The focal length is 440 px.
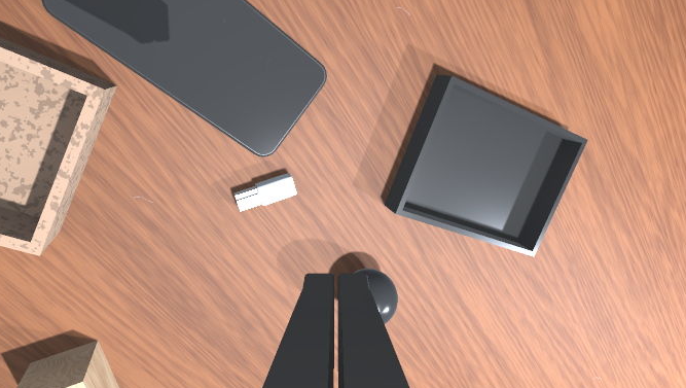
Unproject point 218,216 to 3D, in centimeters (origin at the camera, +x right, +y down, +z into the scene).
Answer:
(-8.4, 1.5, 29.9)

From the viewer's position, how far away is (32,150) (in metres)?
0.252

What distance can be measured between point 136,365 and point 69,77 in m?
0.200

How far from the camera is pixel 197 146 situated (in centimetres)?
28.2

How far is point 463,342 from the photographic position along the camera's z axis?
39.7 cm

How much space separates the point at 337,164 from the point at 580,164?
0.219 metres

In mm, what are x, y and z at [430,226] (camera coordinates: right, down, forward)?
(70, 26, 352)

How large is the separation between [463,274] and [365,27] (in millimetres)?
216

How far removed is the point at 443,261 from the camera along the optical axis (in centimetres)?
36.6

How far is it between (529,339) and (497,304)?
59 millimetres

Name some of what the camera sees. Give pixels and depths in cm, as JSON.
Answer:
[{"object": "phone", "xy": [185, 34], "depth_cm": 25.4}, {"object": "plug", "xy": [266, 191], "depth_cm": 29.2}]

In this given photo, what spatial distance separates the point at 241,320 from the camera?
32.5cm

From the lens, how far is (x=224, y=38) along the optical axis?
26.1cm

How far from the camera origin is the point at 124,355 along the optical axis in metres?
0.307

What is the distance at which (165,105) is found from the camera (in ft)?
0.883
